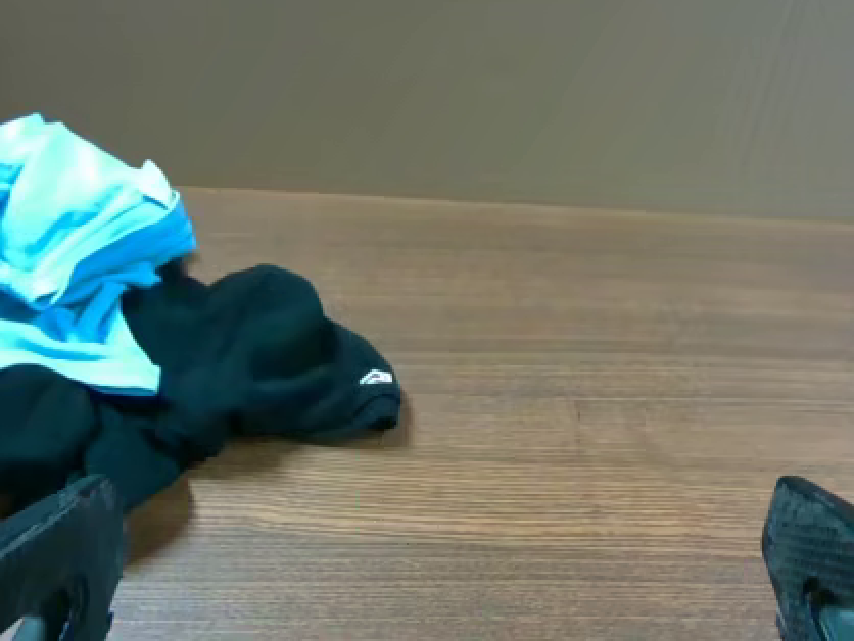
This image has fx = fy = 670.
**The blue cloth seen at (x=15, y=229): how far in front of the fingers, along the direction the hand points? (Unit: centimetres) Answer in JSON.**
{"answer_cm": 24.3}

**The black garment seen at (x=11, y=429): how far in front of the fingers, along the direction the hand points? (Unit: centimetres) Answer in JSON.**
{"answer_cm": 14.7}

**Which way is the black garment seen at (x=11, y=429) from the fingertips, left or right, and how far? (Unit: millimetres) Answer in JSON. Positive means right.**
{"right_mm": -183}

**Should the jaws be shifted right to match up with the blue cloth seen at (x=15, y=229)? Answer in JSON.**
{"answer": false}

